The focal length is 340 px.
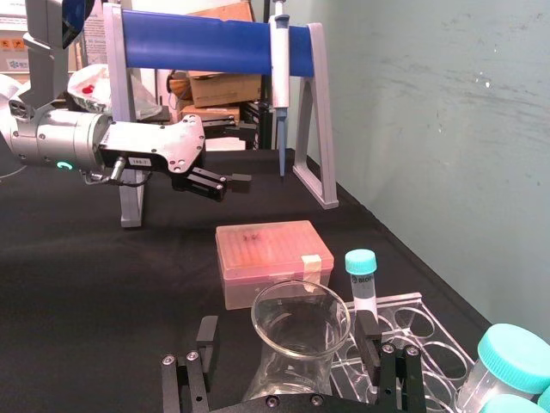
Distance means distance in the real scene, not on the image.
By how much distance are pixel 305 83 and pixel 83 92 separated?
95.9cm

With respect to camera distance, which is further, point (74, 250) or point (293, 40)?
point (293, 40)

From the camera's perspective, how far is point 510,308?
631mm

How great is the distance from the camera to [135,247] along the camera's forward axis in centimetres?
43.3

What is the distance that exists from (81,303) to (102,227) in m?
0.15

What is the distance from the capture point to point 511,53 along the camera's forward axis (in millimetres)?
582

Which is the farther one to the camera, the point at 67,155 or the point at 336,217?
the point at 336,217

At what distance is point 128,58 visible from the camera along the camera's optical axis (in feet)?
1.41

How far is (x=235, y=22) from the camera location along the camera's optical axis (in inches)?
17.81

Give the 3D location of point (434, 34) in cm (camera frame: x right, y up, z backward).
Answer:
(35.5, 38.1, -74.1)

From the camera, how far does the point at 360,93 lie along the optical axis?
1.03 m

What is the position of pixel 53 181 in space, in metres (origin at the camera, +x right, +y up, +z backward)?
(-0.380, 0.044, -0.580)

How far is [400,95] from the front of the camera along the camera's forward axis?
2.820ft

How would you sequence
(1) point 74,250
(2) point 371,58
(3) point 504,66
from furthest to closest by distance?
(2) point 371,58, (3) point 504,66, (1) point 74,250

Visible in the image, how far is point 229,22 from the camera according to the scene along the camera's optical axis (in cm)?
44.9

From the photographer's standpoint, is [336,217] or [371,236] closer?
[371,236]

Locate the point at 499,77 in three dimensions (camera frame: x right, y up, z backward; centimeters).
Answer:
(40.9, 23.5, -60.7)

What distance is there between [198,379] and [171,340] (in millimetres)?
212

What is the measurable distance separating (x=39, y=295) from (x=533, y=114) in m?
0.75

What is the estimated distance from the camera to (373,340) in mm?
145

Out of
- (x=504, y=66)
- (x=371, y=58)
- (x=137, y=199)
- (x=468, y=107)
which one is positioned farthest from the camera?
(x=371, y=58)

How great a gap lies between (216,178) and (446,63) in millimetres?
650

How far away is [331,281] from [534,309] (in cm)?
44.3
